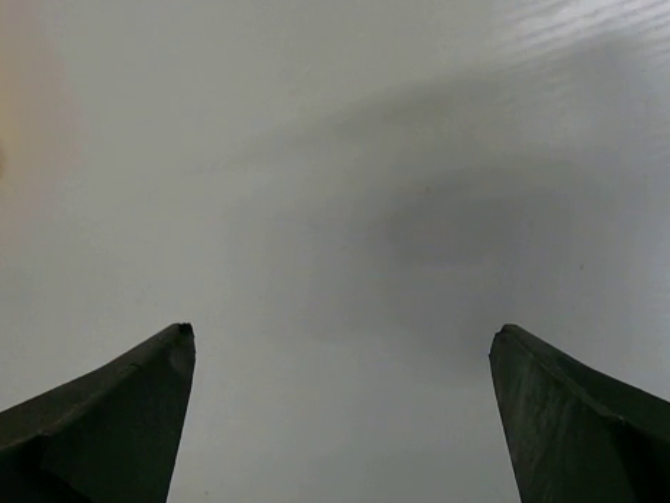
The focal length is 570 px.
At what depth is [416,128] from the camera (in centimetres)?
25.5

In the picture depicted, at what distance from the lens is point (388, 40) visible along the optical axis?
249 millimetres

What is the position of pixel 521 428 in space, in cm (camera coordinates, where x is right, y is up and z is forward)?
(4.1, -3.9, 12.3)

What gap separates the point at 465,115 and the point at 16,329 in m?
0.36

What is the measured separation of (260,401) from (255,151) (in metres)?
0.15

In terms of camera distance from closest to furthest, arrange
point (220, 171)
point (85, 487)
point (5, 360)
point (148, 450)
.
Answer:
point (85, 487), point (148, 450), point (220, 171), point (5, 360)

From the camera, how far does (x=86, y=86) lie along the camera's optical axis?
32.9 centimetres

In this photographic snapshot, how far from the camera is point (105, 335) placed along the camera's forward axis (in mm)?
387

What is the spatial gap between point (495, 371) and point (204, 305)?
0.754ft

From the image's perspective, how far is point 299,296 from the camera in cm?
31.0

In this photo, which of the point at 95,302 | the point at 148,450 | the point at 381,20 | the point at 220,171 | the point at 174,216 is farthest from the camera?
the point at 95,302

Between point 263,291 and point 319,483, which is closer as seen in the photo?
point 263,291

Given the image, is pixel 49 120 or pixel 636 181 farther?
pixel 49 120

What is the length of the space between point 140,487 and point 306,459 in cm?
24.7

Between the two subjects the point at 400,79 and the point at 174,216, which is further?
the point at 174,216

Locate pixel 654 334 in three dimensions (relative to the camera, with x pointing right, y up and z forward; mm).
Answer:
(138, -36, 237)

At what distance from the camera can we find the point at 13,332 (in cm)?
42.9

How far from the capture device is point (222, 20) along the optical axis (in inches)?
11.01

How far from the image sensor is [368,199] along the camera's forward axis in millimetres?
275

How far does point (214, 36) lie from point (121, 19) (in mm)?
61

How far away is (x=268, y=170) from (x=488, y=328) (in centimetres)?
13.6

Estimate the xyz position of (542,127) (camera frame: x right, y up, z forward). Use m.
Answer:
(0.087, 0.052, 0.232)

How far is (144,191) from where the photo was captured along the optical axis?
33.4 centimetres
